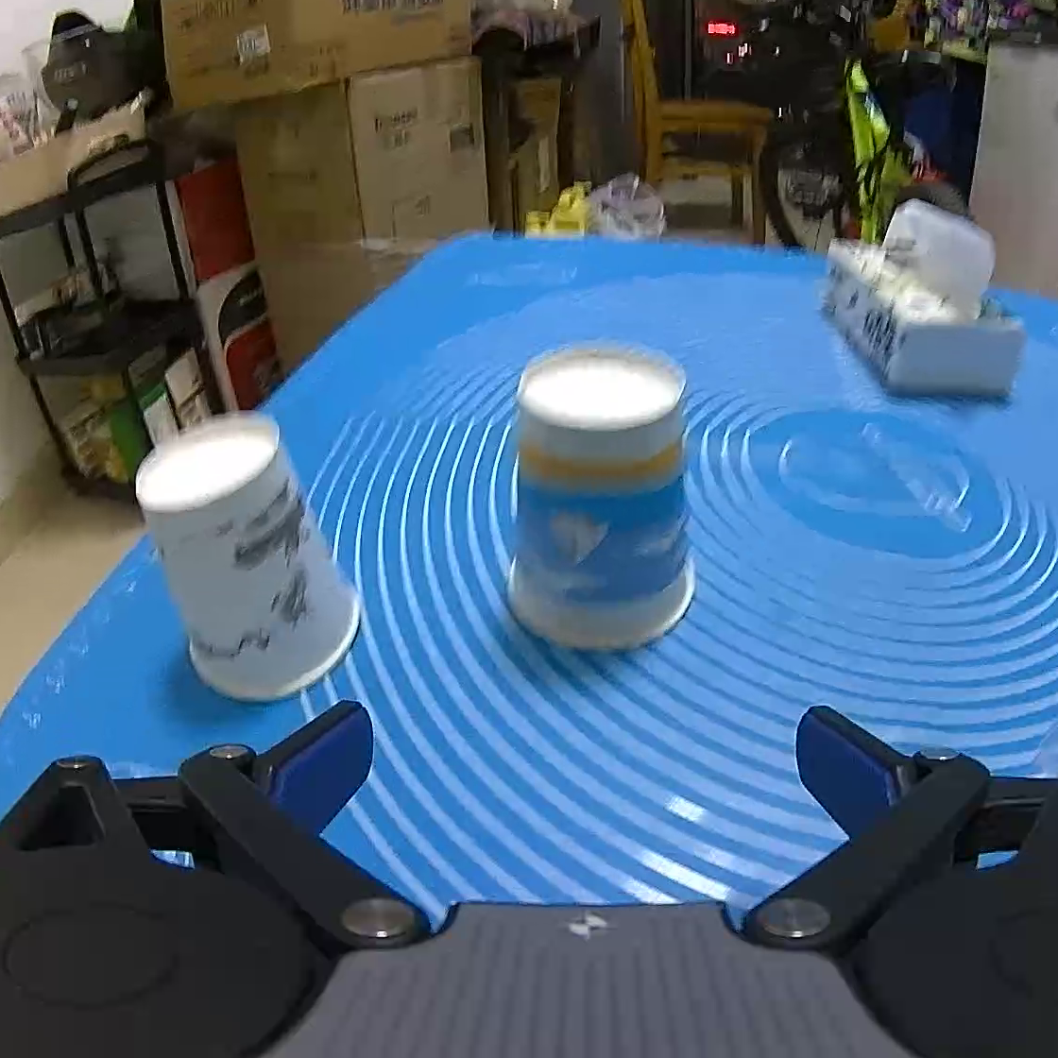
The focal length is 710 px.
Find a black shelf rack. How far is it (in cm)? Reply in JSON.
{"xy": [107, 324], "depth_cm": 78.1}
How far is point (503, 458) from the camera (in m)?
0.322
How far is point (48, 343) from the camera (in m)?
0.823
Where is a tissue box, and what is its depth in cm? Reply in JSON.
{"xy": [915, 332], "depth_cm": 34.5}
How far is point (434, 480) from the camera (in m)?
0.310
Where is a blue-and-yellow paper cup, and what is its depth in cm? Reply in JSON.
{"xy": [603, 498], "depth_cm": 20.4}
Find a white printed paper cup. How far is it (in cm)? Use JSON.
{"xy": [247, 554], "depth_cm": 18.9}
